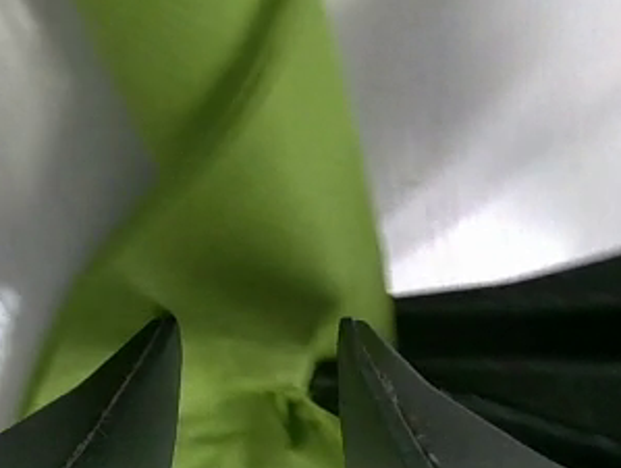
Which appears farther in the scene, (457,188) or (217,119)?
(457,188)

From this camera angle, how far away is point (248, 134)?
130mm

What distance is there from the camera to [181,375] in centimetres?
15.8

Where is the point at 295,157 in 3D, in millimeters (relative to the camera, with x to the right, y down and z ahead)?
(-3, -13, 137)

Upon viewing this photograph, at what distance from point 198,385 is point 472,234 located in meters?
0.10

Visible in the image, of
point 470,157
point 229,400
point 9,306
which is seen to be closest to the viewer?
point 9,306

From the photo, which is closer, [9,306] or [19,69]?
[19,69]

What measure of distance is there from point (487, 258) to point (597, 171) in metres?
0.05

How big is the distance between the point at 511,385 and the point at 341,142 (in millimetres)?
54

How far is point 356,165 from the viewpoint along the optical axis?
0.15 m

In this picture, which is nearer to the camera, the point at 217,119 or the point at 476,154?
the point at 217,119

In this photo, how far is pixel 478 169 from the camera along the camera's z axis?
0.697ft

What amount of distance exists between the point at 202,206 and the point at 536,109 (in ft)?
0.37

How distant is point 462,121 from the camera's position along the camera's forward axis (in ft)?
0.65

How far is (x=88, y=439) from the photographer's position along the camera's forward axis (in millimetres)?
88

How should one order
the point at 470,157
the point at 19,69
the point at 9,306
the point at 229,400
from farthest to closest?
the point at 470,157 > the point at 229,400 > the point at 9,306 > the point at 19,69

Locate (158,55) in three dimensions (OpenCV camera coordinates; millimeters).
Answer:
(-23, -27, 122)

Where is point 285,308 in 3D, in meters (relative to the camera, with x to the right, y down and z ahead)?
(-0.005, 0.014, 0.155)

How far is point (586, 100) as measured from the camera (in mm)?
228

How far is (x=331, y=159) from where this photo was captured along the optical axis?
14.5 centimetres

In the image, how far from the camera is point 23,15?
116 mm

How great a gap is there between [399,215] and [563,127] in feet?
0.20

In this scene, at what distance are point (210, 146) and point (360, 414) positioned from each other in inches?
1.89
